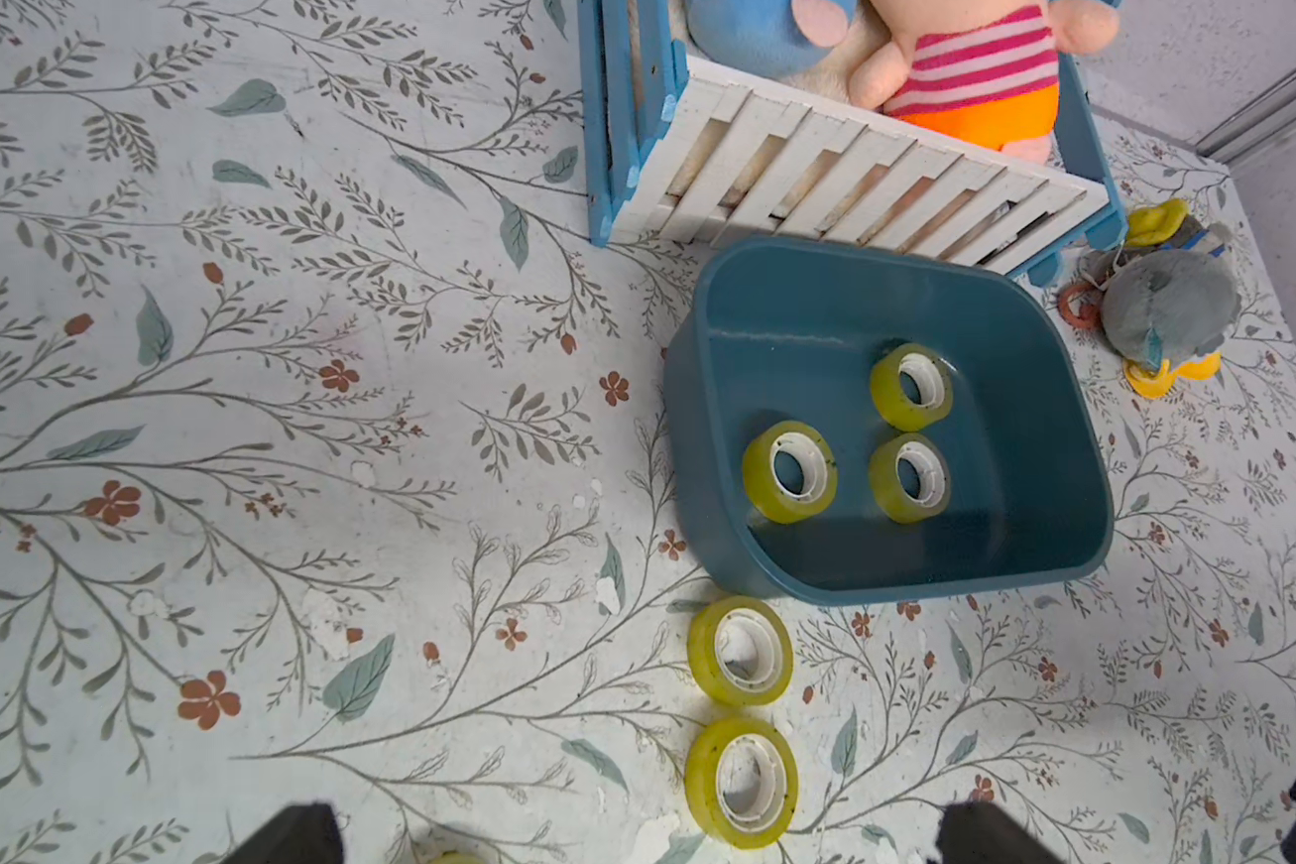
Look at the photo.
Q1. Which direction in the image, down or up, should the dark teal storage box at (798,311) be moved toward the roll at (739,647)?
A1. down

Q2. is the roll at (739,647) less than 2 centimeters across
True or false?
A2. false

